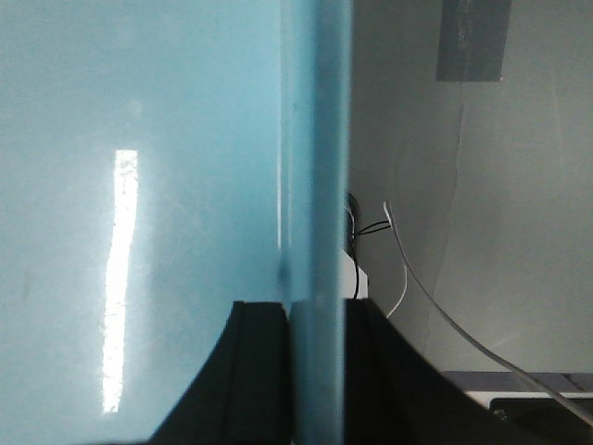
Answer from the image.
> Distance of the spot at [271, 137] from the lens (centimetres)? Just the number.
16.1
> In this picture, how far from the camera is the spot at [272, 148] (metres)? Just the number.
0.162
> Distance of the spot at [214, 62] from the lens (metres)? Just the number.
0.150
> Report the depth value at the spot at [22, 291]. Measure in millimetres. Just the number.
156
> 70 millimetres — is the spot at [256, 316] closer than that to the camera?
No
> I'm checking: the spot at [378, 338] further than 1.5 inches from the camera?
Yes
